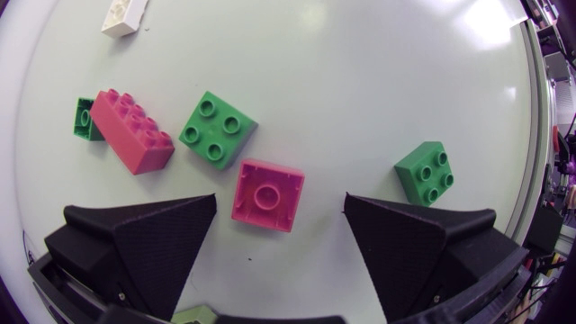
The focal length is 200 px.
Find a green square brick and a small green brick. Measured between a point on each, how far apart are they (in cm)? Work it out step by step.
Green square brick: pixel (219, 129), depth ≈ 10.2 cm
Small green brick: pixel (423, 169), depth ≈ 9.4 cm
Gap across the image ≈ 11.4 cm
Depth gap = 10.2 - 9.4 = 0.8 cm
Distance = sqrt(gap across the image^2 + depth gap^2) = sqrt(11.4^2 + 0.8^2) = 11.4 cm
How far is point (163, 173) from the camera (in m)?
0.124
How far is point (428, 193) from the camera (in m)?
0.094
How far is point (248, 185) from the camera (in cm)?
10.5
